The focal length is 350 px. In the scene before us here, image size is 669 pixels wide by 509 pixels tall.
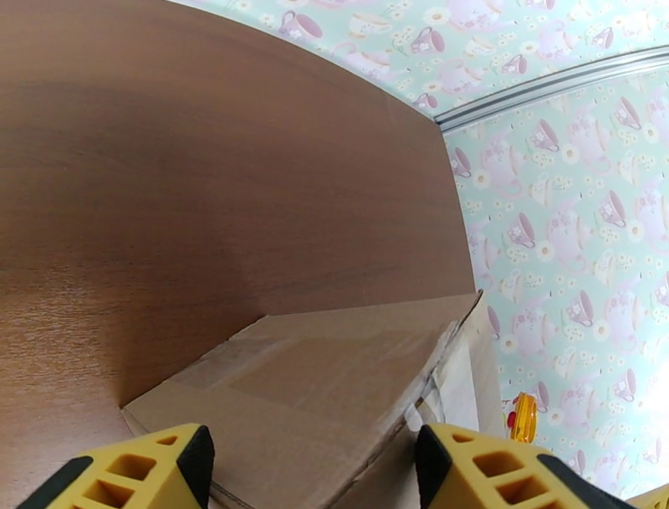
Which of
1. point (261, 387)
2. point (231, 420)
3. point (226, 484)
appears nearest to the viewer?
point (226, 484)

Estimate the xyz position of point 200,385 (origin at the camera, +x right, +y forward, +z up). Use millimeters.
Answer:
(-61, 171, -64)

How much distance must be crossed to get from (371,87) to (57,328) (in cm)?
46.3

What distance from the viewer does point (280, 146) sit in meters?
0.302

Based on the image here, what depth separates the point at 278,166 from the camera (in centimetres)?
29.6

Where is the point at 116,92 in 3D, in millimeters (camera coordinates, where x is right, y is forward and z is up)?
(-143, 197, 121)

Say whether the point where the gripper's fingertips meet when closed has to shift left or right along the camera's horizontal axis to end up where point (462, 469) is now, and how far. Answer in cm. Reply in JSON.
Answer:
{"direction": "right", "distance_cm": 2.9}

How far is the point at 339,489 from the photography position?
72 mm

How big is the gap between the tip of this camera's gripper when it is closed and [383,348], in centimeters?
5.1

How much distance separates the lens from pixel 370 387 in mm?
111

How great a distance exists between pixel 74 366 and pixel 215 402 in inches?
3.67

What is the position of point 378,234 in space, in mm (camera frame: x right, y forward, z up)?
(67, 385, 31)

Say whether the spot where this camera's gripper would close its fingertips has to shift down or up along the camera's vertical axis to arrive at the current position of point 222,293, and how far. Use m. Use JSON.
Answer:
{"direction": "up", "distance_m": 0.028}

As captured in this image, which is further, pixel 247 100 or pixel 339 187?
pixel 339 187

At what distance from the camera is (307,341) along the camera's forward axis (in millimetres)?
178

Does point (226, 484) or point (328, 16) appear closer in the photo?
point (226, 484)

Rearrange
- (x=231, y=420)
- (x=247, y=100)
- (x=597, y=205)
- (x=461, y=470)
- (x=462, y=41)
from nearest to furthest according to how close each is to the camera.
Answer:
(x=461, y=470) → (x=231, y=420) → (x=247, y=100) → (x=462, y=41) → (x=597, y=205)

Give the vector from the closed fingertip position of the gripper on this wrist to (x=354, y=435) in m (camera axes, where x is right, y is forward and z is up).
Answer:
(0.008, 0.000, 0.000)

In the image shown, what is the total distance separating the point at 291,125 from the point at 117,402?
10.82 inches

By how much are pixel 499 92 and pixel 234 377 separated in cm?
66.9

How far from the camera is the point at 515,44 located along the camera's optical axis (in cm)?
39.7

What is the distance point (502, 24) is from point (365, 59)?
219 mm

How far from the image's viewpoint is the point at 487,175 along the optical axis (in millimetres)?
618

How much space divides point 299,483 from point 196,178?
0.703 ft

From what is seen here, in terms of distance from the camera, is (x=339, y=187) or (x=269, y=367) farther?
(x=339, y=187)

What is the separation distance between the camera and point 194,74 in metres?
0.246

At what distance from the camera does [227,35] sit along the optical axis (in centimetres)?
27.7
